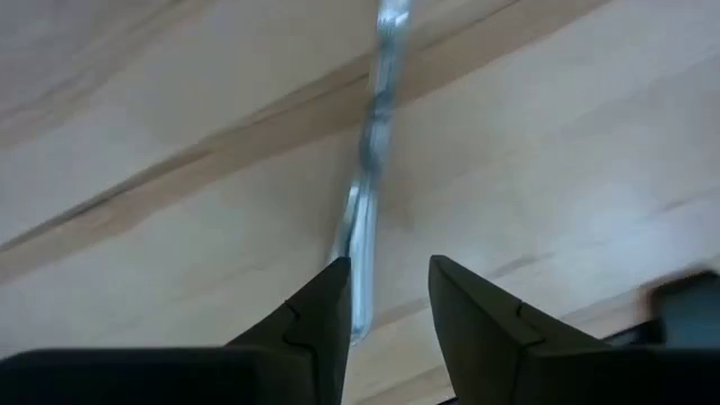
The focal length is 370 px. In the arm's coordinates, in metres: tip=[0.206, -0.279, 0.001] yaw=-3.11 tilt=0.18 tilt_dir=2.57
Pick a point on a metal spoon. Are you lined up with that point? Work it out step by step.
Metal spoon: at (369, 169)
Spot straight below the gripper: (384, 241)
Offset right in the picture ≈ -0.005 m
Offset up in the picture ≈ 0.027 m
Picture right, in the arm's axes = (cos(yaw), sin(yaw)) = (cos(-3.11), sin(-3.11)) = (-1.000, -0.032)
Picture up, in the arm's axes = (-sin(yaw), cos(yaw)) = (0.032, -1.000)
Move = offset right × picture right + offset up × picture up = -0.005 × (-1.000, -0.032) + 0.027 × (0.032, -1.000) = (0.006, -0.027) m
Target = tip + move = (0.206, -0.279) + (0.006, -0.027) = (0.212, -0.306) m
Distance to move = √(0.006² + (-0.027)²) = 0.028 m
Lined up (within 0.02 m)? 0.028 ≥ 0.02, so no
